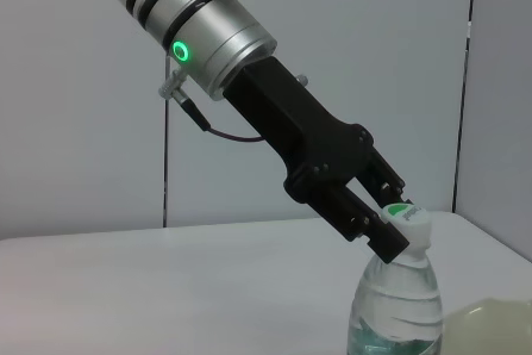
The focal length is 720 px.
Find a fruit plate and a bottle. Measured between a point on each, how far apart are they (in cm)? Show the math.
Fruit plate: pixel (494, 336), depth: about 59.6 cm
Bottle: pixel (396, 315), depth: about 45.2 cm
Offset in the image plane: about 11.1 cm
Depth offset = 59.6 - 45.2 = 14.4 cm
Straight-line distance = sqrt(offset in the image plane^2 + depth offset^2) = sqrt(11.1^2 + 14.4^2) = 18.2 cm
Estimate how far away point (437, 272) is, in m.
0.81
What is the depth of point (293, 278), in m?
0.78
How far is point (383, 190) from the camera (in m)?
0.49
